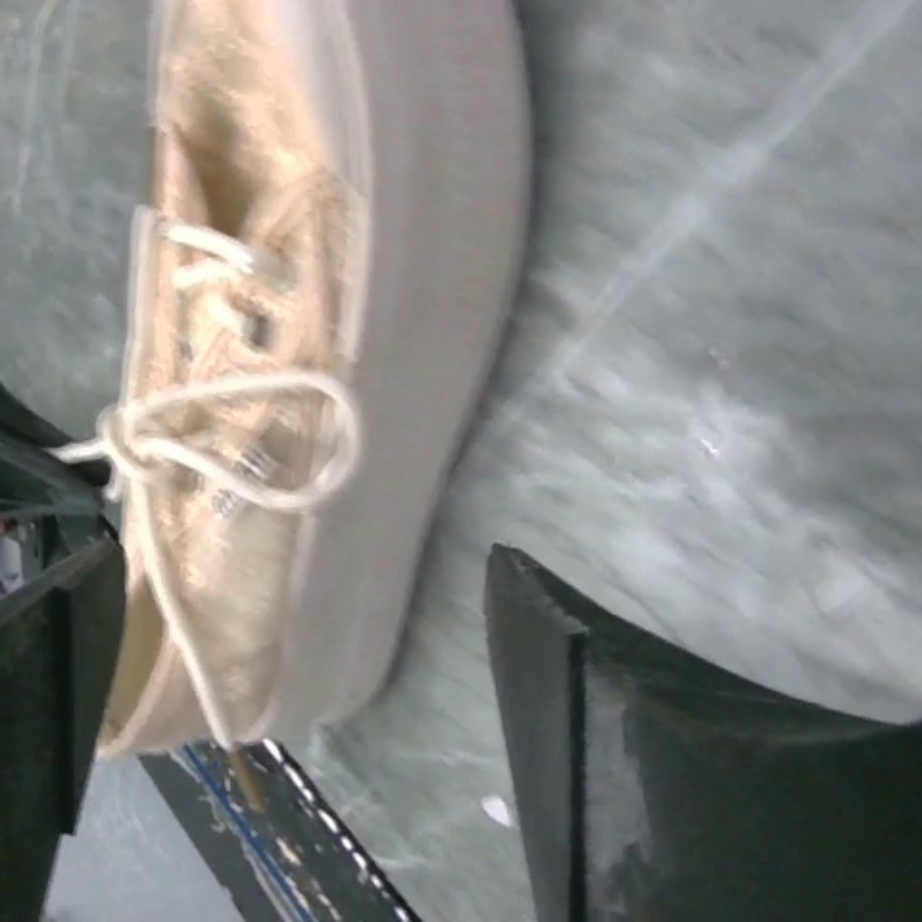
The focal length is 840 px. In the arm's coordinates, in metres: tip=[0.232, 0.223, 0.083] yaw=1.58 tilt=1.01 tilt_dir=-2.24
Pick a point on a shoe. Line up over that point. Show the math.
Shoe: at (325, 258)
Where the gripper would land: (575, 473)
Gap right in the image ≈ -0.034 m
Gap up in the image ≈ 0.049 m
Image right, in the arm's axes = (cos(yaw), sin(yaw)) = (cos(1.58), sin(1.58)) = (-0.009, 1.000)
Image up, in the arm's axes = (-sin(yaw), cos(yaw)) = (-1.000, -0.009)
Move = gap right * image right + gap up * image up = -0.034 * (-0.009, 1.000) + 0.049 * (-1.000, -0.009) = (-0.049, -0.034) m
Goal = tip + move = (0.232, 0.223) + (-0.049, -0.034) = (0.183, 0.189) m
Length of the move = sqrt((-0.049)^2 + (-0.034)^2) = 0.060 m
Already lined up (within 0.02 m)? 0.060 >= 0.02, so no
